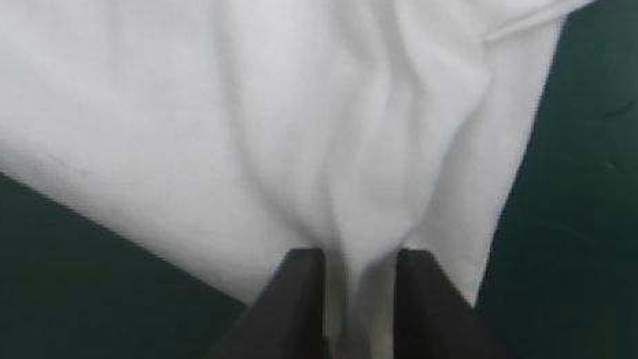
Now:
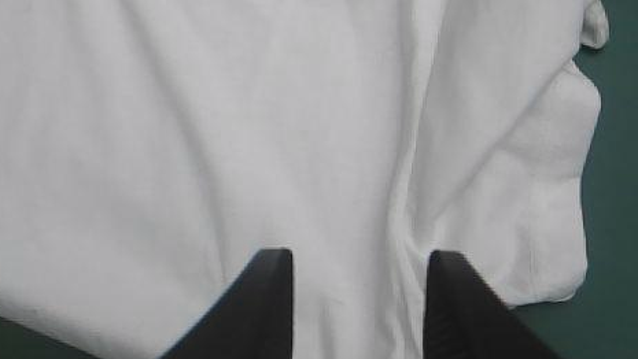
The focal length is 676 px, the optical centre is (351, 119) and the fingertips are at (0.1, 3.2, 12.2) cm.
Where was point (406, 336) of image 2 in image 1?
[391, 54]
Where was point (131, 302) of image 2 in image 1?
out of view
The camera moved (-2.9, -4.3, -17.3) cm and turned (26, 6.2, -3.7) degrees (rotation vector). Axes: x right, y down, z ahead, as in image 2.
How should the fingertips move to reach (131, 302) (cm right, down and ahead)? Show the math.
Match in image 1: out of view, so can't triangulate
Depth by eye ~ 31.6 cm
Right of the camera = (x - centre x) * depth / focal length = (131 - 351) * 31.6 / 676 = -10.3 cm
Down from the camera = (y - centre y) * depth / focal length = (302 - 119) * 31.6 / 676 = 8.6 cm
From the fingertips = (right, down, depth) - fingertips = (-10.3, 8.6, 31.6) - (0.1, 3.2, 12.2) = (-10.4, 5.4, 19.4) cm
Between the fingers? no
